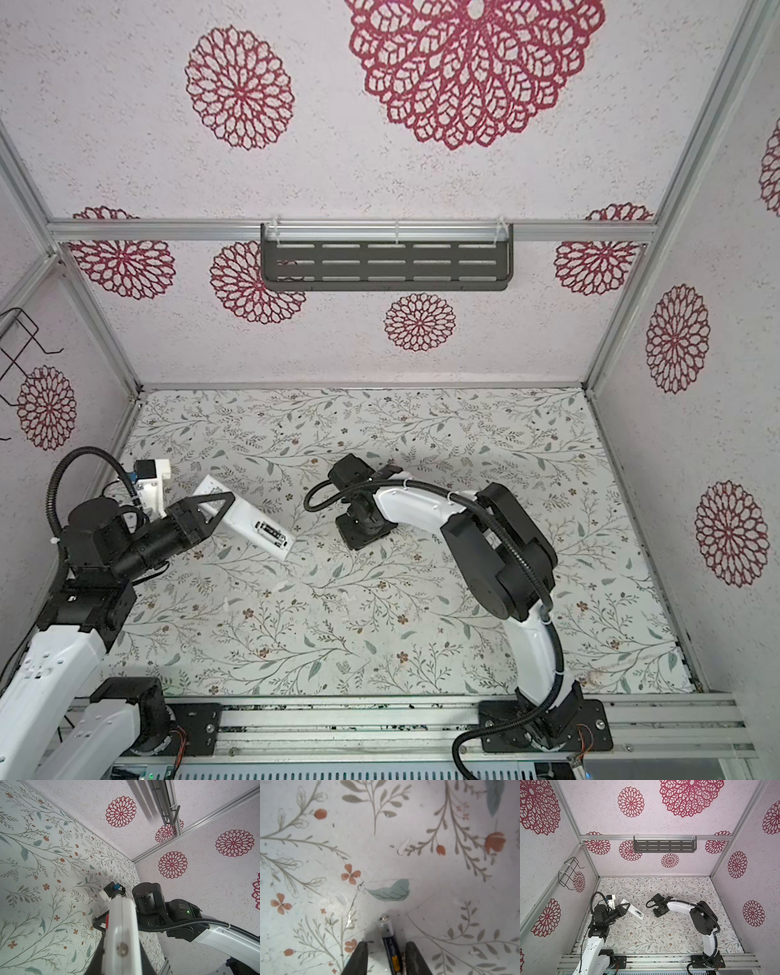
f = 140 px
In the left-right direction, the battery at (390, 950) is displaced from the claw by 0.4 cm to the right.
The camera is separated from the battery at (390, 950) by 9.3 cm.
